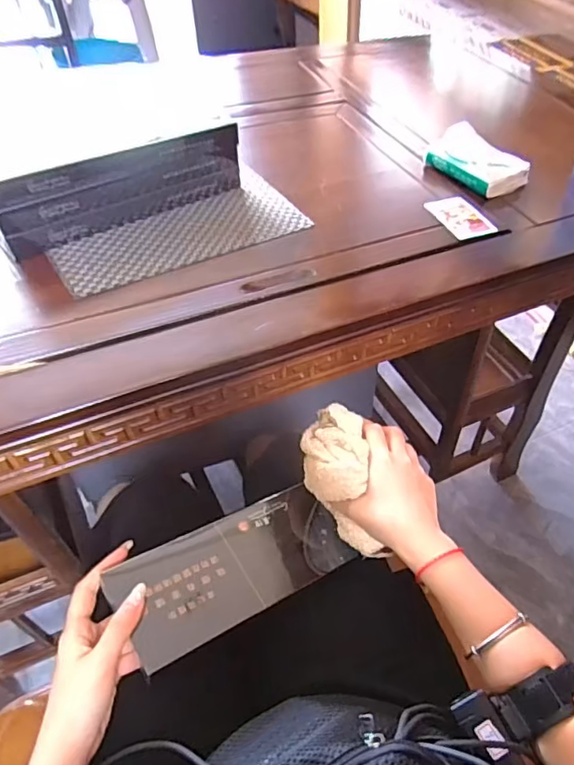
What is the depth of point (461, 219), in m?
0.689
